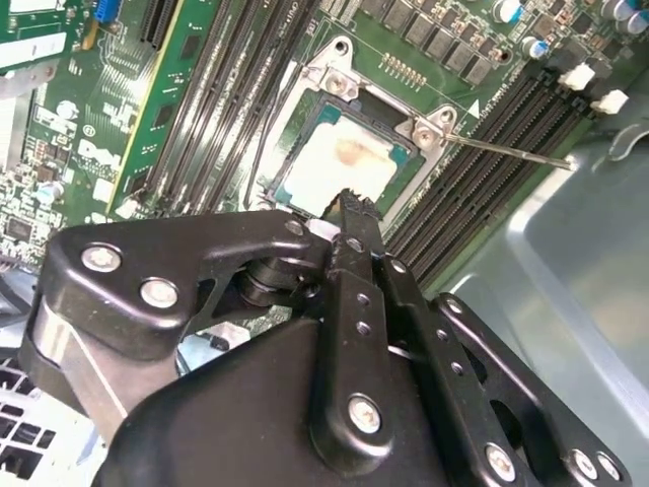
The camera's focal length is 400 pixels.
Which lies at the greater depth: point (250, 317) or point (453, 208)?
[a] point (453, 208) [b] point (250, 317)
[a] point (453, 208)
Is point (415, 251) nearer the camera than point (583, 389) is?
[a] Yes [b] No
[b] No
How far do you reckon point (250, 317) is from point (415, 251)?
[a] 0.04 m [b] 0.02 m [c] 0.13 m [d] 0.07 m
[c] 0.13 m
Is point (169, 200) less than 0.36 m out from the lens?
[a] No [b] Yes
[b] Yes
